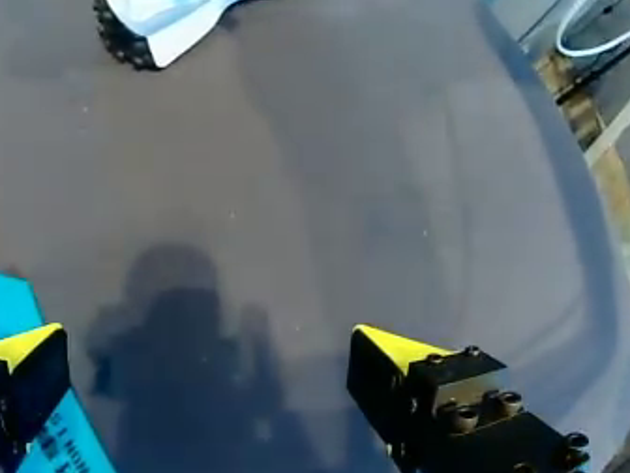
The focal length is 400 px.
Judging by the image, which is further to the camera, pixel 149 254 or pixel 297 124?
pixel 297 124

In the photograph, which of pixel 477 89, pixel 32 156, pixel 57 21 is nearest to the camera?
pixel 32 156

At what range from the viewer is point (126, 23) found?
248 mm

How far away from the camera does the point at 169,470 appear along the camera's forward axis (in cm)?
25.2

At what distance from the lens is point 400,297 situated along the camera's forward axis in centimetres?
33.4

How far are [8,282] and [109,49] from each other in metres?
0.225

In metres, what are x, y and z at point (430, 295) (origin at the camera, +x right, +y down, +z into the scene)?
(0.105, 0.054, 0.343)

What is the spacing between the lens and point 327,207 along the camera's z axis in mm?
328

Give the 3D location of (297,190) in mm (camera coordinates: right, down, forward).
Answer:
(-14, -37, 322)

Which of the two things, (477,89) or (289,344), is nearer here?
(289,344)

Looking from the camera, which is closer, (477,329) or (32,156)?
(32,156)

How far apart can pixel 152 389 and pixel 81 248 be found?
12.0 cm

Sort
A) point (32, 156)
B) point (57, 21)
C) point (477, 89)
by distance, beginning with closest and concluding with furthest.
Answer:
1. point (32, 156)
2. point (57, 21)
3. point (477, 89)

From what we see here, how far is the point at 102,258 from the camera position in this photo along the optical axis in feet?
0.869

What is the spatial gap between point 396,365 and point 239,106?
28.3cm

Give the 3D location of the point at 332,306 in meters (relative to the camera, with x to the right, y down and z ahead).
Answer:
(0.016, 0.056, 0.314)

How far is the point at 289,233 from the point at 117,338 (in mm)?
155

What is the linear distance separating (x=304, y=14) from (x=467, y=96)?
20.2 cm

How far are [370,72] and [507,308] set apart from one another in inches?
10.80

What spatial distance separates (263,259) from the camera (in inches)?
11.94

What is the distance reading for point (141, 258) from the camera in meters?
0.275

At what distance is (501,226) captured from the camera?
1.263 feet

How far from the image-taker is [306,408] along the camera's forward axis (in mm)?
293
